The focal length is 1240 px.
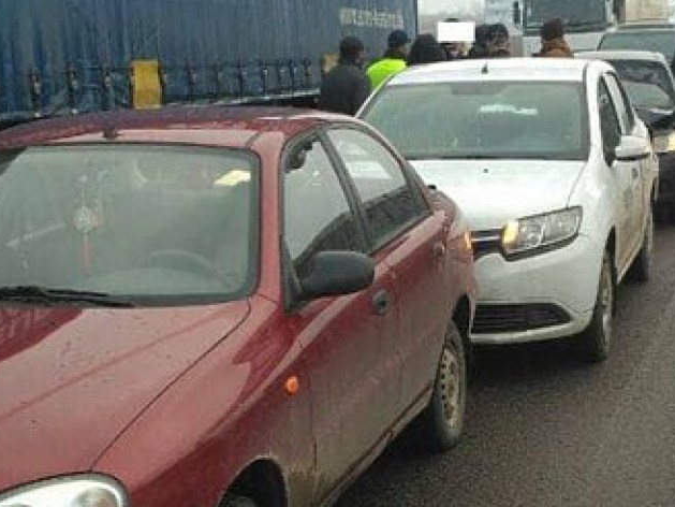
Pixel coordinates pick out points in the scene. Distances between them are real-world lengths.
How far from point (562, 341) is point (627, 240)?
1060 mm

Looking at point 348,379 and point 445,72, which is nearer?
point 348,379

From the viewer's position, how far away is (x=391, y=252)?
459 cm

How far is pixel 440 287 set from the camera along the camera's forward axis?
5047 millimetres

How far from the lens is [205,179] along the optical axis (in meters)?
3.98

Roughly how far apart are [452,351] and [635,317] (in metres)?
2.93

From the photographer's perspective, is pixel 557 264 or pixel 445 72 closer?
pixel 557 264

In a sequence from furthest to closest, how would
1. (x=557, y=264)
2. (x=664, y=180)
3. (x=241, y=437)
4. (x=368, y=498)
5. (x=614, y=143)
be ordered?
(x=664, y=180) > (x=614, y=143) > (x=557, y=264) > (x=368, y=498) > (x=241, y=437)

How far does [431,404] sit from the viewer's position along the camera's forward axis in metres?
5.23

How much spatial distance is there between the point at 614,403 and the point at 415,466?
134cm

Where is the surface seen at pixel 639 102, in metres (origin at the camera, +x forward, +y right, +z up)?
(12.81, 3.08, 1.54)

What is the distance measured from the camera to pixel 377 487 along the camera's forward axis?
5.02m

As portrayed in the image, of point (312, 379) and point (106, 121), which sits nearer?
point (312, 379)

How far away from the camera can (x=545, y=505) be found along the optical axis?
4779mm

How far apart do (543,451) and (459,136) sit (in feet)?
8.60

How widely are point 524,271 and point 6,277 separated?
10.5 ft

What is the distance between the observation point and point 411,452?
5.40 m

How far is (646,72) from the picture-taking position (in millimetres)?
13342

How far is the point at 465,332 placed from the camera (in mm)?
5696

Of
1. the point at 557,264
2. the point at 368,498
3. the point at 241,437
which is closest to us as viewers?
the point at 241,437

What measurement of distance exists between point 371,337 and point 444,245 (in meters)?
1.11

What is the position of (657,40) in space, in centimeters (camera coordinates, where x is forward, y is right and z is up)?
(2155, 548, 364)

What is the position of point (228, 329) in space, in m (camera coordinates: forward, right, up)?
(3.38, -0.30, -0.21)
